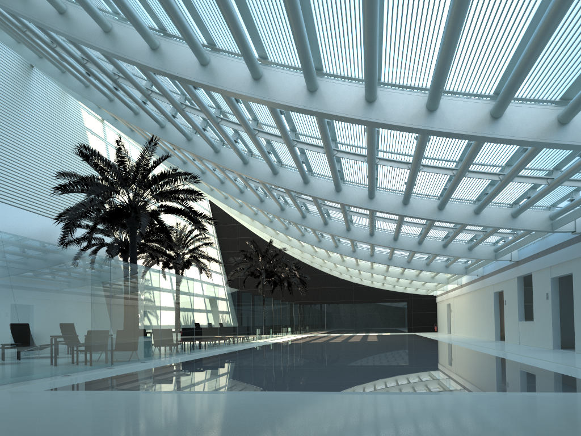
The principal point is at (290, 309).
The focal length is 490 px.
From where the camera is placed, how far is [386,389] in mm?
7384

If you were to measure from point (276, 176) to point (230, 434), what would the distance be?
11198mm

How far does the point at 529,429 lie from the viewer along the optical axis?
4.29 meters

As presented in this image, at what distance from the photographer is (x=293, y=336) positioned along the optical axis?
37195 mm

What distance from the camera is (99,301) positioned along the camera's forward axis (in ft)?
37.9

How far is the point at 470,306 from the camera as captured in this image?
28815mm

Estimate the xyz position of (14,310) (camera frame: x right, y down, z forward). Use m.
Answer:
(-4.91, 0.00, 8.79)

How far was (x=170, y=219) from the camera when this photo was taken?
35.5 m

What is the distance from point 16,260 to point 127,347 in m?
4.42

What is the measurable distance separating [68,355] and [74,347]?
243mm

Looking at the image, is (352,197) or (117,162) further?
(117,162)

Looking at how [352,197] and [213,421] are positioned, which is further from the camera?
[352,197]

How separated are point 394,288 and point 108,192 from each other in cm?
3206

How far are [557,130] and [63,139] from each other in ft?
75.1

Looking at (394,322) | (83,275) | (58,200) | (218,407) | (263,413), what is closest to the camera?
(263,413)

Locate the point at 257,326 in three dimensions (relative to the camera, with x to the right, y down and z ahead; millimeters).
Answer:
(-1830, 884, 27268)

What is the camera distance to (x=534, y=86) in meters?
29.6

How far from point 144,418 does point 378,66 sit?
19.8ft

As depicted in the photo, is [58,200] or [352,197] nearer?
[352,197]

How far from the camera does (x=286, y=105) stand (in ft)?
26.5

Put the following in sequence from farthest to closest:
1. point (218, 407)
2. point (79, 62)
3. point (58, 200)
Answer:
point (58, 200)
point (79, 62)
point (218, 407)

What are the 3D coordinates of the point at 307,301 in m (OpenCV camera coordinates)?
(1.53, -0.82, 45.31)

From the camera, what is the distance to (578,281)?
13.5m
